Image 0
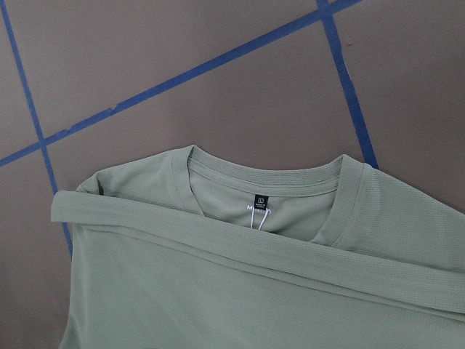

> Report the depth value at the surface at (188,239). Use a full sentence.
The range from the camera to the surface at (188,239) is 14.8 in.
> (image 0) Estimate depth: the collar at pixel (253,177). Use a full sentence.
The collar at pixel (253,177) has a depth from the camera of 13.8 in.
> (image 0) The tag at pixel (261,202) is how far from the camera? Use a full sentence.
The depth of the tag at pixel (261,202) is 13.7 in.
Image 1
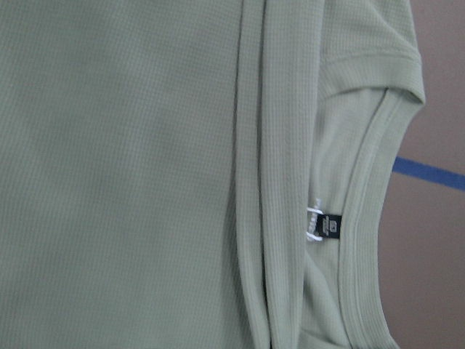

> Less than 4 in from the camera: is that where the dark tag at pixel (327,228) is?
No
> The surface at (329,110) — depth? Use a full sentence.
The z-distance from the camera to the surface at (329,110) is 8.0 in.
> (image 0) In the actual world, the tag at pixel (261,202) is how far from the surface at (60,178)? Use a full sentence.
The distance of the tag at pixel (261,202) from the surface at (60,178) is about 11.1 in.
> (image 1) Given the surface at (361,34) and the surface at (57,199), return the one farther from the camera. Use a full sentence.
Of the surface at (361,34) and the surface at (57,199), the one sitting further away is the surface at (361,34).
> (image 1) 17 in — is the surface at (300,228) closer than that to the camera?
Yes
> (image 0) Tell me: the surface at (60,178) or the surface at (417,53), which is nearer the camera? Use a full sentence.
Comparing the surface at (60,178) and the surface at (417,53), the smaller distance from the camera belongs to the surface at (417,53).
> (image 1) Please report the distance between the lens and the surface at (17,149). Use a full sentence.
The z-distance from the camera to the surface at (17,149) is 6.7 in.
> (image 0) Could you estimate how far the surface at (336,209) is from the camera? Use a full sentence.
Looking through the camera, the surface at (336,209) is about 12.7 in away.
